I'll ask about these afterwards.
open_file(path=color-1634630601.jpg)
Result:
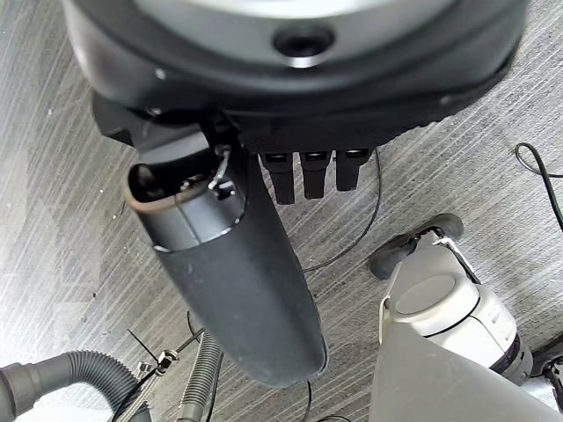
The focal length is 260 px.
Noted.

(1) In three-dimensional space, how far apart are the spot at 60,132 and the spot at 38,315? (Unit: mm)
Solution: Straight line: 811 mm.
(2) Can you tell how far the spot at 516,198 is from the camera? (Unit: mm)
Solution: About 502 mm from the camera.
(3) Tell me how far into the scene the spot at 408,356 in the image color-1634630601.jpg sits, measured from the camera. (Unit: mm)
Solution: Maybe 193 mm.
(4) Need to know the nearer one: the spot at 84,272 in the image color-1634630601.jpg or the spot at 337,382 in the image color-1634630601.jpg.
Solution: The spot at 337,382 in the image color-1634630601.jpg, by the look of it.
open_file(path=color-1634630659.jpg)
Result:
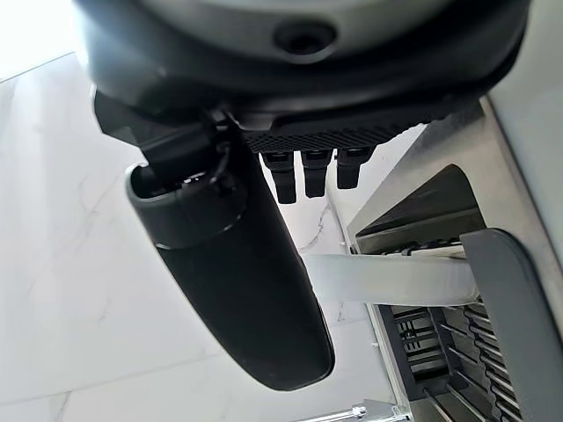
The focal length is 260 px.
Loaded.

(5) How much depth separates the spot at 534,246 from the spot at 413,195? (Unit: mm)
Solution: Close to 65 mm.
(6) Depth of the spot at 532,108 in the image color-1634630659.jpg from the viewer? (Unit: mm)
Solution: Depth: 85 mm.
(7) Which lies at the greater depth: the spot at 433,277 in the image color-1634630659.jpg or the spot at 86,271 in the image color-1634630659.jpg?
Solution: The spot at 86,271 in the image color-1634630659.jpg is more distant.
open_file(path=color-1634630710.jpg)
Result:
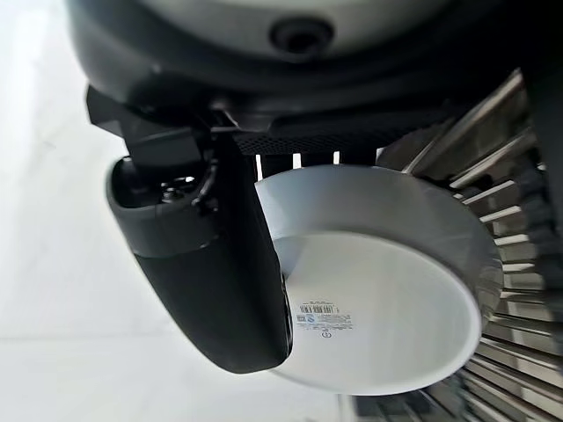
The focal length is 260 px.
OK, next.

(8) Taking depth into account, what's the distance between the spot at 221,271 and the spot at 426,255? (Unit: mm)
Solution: They're about 66 mm apart.
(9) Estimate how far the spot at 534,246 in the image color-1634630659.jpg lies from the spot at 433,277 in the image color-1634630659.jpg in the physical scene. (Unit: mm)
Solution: It's about 63 mm.
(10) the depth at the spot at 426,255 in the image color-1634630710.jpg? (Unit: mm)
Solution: It's roughly 86 mm from the lens.
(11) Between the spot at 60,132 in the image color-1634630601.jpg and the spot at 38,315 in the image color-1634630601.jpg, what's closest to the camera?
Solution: Going with the spot at 60,132 in the image color-1634630601.jpg.
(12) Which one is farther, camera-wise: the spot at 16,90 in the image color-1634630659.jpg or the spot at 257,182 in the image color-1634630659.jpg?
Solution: The spot at 16,90 in the image color-1634630659.jpg, by depth.
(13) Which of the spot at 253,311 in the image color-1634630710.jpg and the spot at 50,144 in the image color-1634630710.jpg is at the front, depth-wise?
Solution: the spot at 253,311 in the image color-1634630710.jpg
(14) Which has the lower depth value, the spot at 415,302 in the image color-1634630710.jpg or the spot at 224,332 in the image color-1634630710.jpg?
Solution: The closer one is the spot at 224,332 in the image color-1634630710.jpg.
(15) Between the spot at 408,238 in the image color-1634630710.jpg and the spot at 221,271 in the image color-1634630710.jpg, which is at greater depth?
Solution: That's the spot at 408,238 in the image color-1634630710.jpg.
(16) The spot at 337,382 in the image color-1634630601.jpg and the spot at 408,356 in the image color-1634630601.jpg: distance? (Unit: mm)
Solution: My estimate is 576 mm.
